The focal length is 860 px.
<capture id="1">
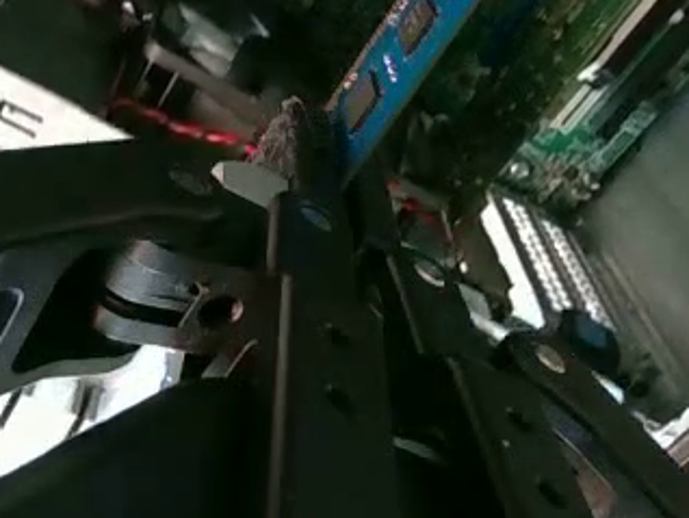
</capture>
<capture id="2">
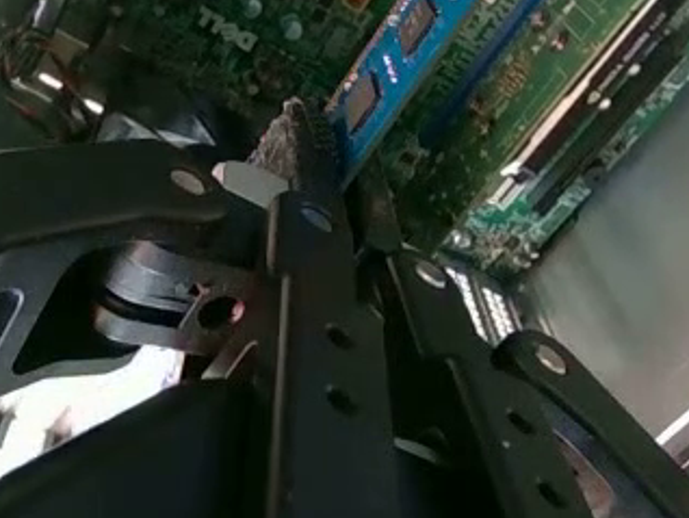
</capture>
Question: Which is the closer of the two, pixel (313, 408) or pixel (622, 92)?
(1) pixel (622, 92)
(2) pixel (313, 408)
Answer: 2

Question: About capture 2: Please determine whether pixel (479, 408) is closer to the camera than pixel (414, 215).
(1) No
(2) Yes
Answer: 2

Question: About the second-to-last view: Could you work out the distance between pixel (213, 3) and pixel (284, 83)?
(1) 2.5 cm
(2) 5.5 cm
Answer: 2

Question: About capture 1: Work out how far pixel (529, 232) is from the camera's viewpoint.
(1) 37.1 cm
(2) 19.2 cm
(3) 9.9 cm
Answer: 1

